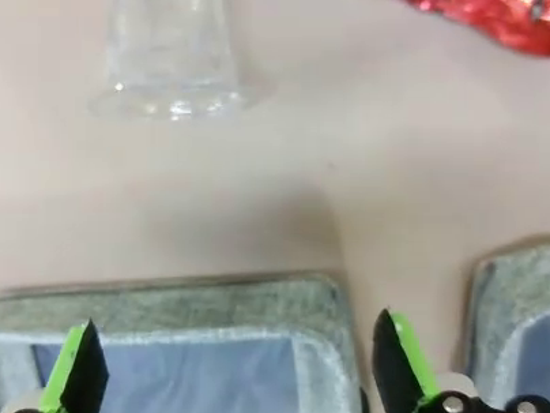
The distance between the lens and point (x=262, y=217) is 31.7 centimeters.
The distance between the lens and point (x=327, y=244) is 31.4 centimeters.
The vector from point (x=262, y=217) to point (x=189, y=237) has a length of 5.1 centimeters.
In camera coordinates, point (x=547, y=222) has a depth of 28.9 centimeters.
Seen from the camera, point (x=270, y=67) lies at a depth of 30.0 centimeters.
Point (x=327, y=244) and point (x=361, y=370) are 9.1 centimeters apart.
